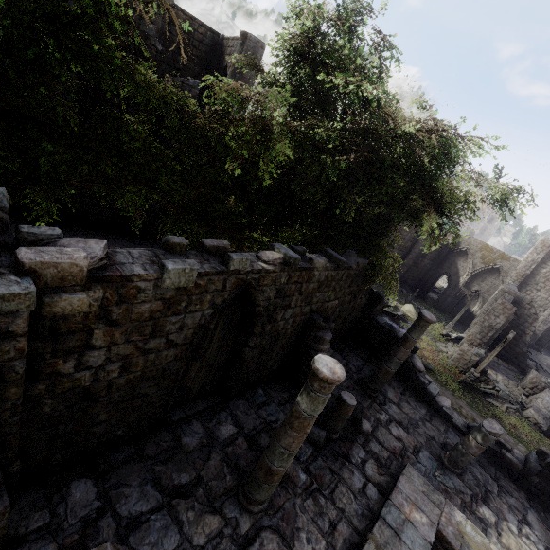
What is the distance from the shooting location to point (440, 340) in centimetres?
2665

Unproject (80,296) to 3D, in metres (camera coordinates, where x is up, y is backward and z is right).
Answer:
(-0.29, -3.94, -2.51)

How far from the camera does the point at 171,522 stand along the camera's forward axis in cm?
585

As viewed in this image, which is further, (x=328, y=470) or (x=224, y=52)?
(x=224, y=52)

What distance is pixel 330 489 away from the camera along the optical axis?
778 centimetres

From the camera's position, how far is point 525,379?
23.9 m

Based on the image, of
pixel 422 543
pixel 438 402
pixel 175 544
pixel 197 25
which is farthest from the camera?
pixel 197 25

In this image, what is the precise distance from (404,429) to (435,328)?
1874 centimetres

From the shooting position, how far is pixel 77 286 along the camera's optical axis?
152 inches

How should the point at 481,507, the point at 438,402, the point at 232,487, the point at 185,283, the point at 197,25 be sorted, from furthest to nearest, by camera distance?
the point at 197,25 → the point at 438,402 → the point at 481,507 → the point at 232,487 → the point at 185,283

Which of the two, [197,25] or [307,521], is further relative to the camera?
[197,25]

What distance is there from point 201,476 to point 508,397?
902 inches

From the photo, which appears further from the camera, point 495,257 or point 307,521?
point 495,257

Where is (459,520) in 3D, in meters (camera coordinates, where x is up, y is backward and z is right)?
(-6.72, -8.24, 5.06)

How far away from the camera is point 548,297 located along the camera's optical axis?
3406 cm

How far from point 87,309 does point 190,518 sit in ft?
15.9

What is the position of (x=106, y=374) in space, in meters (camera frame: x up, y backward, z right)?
(-1.68, -5.12, -2.83)

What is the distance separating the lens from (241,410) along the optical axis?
28.9 ft

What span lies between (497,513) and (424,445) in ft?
8.35

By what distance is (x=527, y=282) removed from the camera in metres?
35.1

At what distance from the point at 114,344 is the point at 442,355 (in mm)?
25184

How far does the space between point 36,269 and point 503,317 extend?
97.8ft

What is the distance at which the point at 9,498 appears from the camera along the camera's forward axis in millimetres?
4865
